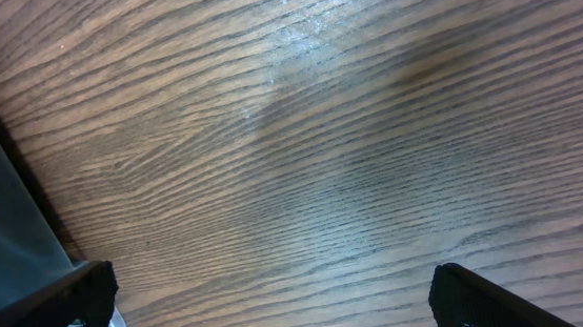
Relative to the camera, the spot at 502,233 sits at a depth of 16.8 cm.
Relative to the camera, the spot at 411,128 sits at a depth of 15.7 cm.
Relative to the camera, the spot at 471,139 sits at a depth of 15.3 cm.
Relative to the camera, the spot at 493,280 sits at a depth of 17.8 cm.
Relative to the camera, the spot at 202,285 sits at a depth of 22.1 cm.
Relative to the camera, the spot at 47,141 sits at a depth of 20.2 cm.
